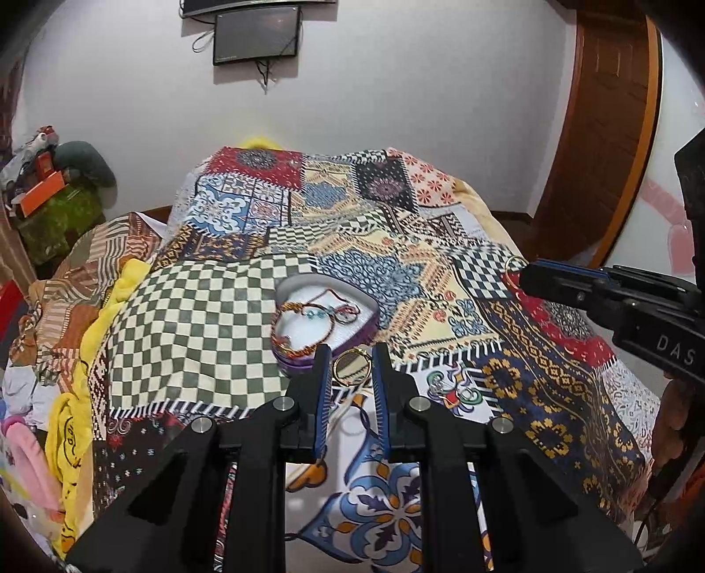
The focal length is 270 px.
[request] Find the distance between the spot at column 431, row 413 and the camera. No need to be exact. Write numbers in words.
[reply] seven centimetres
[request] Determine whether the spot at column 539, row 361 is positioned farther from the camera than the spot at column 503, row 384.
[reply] yes
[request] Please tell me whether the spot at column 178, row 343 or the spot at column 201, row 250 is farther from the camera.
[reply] the spot at column 201, row 250
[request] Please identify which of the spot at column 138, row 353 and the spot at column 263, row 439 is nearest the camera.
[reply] the spot at column 263, row 439
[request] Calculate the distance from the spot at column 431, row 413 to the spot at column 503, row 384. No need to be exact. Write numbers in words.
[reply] seventeen centimetres
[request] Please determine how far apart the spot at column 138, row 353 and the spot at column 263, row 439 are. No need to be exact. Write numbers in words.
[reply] twenty-four centimetres
